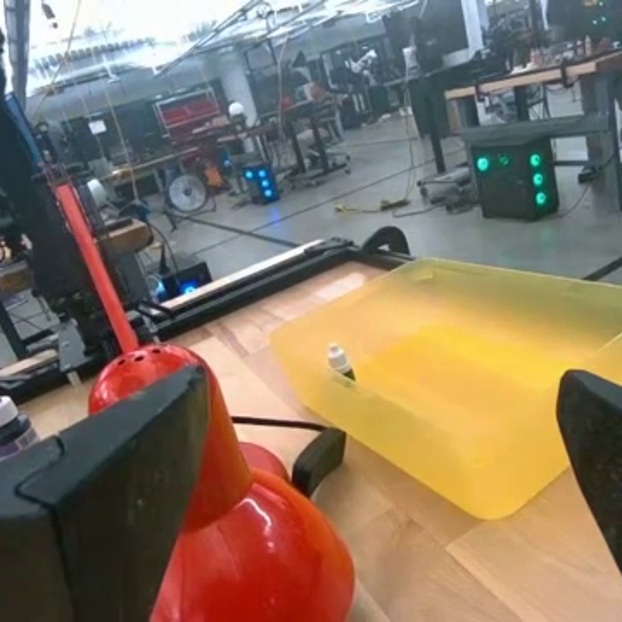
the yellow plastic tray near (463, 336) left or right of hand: right
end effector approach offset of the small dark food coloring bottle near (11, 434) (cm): 27.2
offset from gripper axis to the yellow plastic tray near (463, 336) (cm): 10.9 right, then 14.8 down
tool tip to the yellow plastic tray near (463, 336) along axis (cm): 38.7
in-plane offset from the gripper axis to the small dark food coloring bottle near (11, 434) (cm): 26.0 left, then 18.3 down
